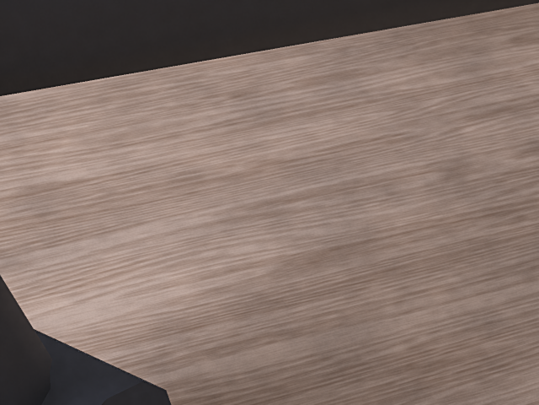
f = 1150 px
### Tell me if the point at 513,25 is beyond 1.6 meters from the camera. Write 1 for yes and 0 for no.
0

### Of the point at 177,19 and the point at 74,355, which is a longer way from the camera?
The point at 74,355.

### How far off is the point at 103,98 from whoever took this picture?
0.802 meters.

